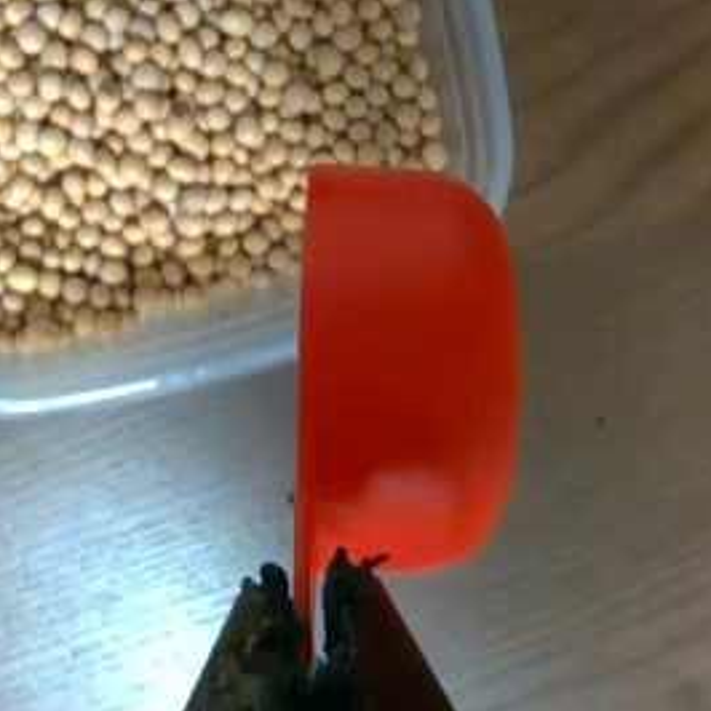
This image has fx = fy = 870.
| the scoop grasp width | 0.03 m |
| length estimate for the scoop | 0.05 m |
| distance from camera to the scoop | 0.11 m |
